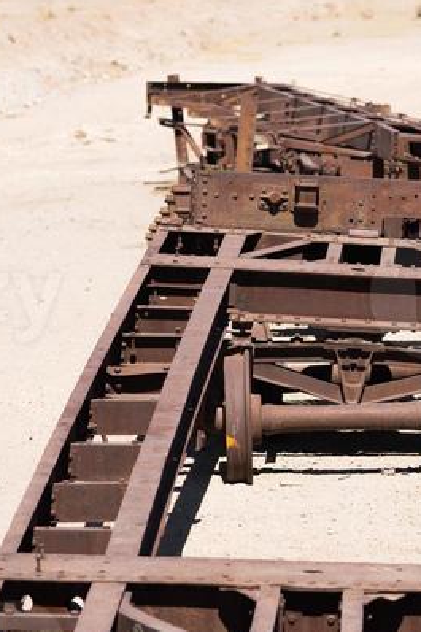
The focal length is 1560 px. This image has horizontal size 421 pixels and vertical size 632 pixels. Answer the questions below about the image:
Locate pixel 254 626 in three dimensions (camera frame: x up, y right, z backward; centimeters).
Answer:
(-108, 16, -543)

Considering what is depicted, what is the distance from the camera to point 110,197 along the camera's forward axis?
17214mm

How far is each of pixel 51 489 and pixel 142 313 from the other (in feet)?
9.78

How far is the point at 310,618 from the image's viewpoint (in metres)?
5.91

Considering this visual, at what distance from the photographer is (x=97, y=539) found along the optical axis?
21.6 feet

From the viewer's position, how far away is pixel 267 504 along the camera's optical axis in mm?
8637

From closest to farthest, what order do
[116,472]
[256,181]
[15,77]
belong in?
[116,472], [256,181], [15,77]

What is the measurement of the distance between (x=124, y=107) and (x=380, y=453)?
1697cm

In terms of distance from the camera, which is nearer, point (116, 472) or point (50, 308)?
point (116, 472)

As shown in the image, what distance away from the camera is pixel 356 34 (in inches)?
1535

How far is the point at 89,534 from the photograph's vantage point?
21.4ft

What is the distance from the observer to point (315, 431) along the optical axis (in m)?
8.83

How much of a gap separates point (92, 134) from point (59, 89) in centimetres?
644

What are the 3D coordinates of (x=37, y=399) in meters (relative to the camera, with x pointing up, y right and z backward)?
(-0.55, -1.14, -10.42)

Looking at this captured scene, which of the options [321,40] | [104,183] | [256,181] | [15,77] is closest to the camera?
[256,181]

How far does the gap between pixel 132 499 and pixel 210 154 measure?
8.30m

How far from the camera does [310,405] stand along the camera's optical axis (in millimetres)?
8865

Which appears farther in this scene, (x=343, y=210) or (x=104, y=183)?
(x=104, y=183)

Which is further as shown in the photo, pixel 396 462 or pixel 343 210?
pixel 343 210

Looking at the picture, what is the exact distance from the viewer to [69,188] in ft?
58.7

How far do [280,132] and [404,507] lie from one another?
18.9ft

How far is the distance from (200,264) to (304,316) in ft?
2.46

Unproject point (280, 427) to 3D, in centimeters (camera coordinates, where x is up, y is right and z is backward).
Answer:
(-63, 39, -877)
